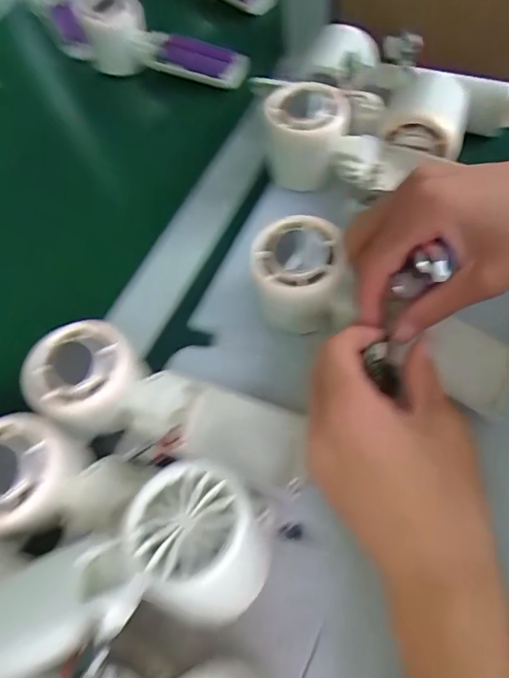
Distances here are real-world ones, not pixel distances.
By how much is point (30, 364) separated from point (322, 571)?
0.196m

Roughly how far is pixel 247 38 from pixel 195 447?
0.485 metres

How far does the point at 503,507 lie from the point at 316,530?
0.097m

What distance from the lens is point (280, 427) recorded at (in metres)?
0.261

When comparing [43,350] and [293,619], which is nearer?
[293,619]

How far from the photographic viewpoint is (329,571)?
0.779 feet

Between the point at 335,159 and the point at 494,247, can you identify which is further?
the point at 335,159

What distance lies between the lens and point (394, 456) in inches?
7.44

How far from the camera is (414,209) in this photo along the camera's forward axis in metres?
0.213

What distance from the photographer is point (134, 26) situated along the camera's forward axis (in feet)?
1.453

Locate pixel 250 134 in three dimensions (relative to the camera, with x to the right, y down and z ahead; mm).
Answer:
(-4, -175, 384)

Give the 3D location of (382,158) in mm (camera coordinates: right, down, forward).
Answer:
(90, -128, 317)

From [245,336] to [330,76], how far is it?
21.2 centimetres

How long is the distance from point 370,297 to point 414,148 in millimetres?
145

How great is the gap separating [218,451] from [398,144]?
0.808ft

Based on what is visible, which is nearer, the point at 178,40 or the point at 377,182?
the point at 377,182

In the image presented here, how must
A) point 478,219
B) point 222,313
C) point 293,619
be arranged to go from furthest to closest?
point 222,313 > point 293,619 > point 478,219

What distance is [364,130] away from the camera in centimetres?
33.3

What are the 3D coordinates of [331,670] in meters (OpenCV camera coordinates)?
(0.037, 0.158, 0.218)

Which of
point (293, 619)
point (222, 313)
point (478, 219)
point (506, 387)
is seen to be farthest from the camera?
point (222, 313)

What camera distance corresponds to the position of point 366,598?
0.756ft

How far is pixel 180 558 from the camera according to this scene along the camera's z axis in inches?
7.17

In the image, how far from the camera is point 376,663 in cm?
21.8
